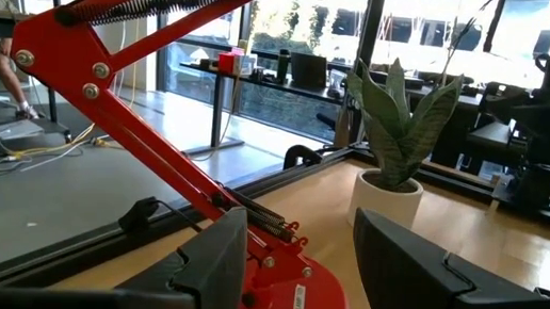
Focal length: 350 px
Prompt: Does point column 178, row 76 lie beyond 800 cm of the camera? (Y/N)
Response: N.

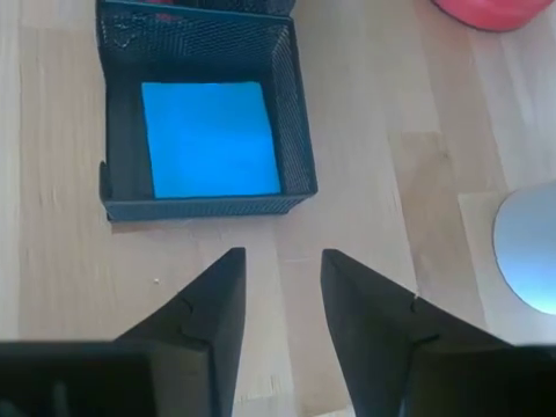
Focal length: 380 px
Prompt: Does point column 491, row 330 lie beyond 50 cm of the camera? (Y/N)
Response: N.

